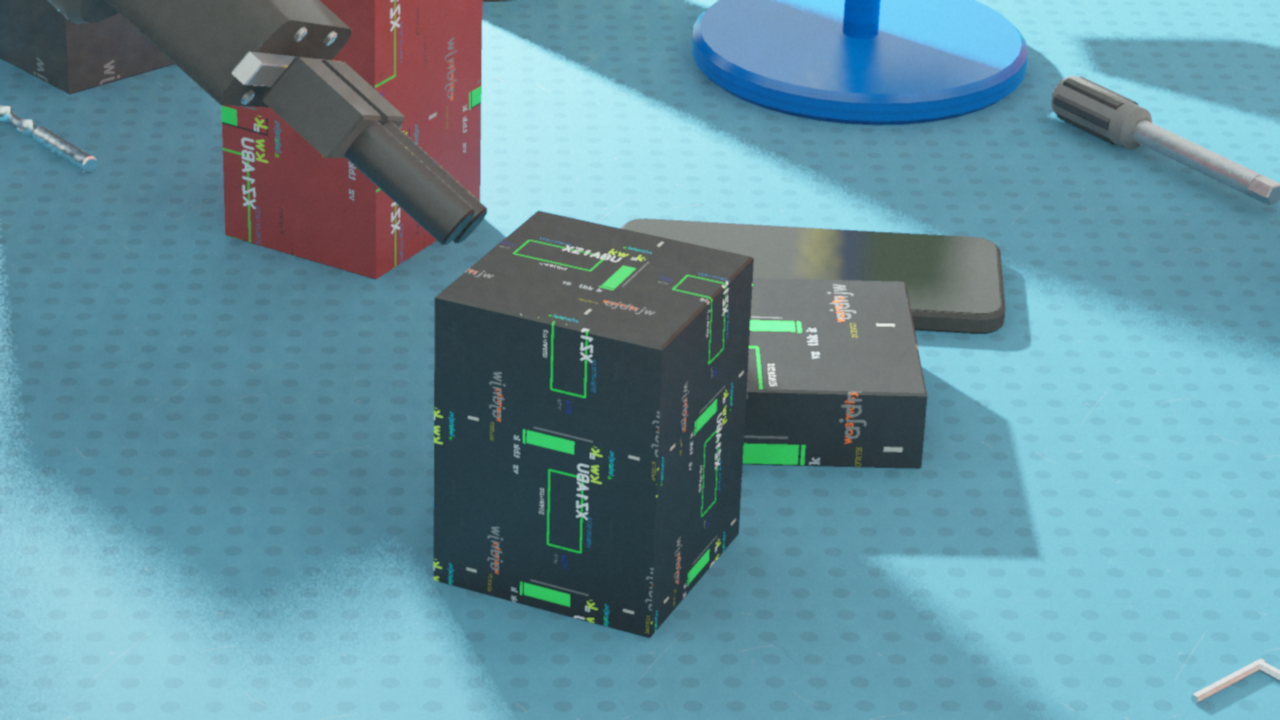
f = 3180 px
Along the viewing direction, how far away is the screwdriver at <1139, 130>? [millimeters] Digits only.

1288

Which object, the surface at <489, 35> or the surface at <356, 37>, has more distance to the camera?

surface at <489, 35>

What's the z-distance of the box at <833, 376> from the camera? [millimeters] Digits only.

1051

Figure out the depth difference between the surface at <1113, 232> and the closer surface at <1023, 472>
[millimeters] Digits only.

173

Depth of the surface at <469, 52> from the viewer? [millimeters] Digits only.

1185

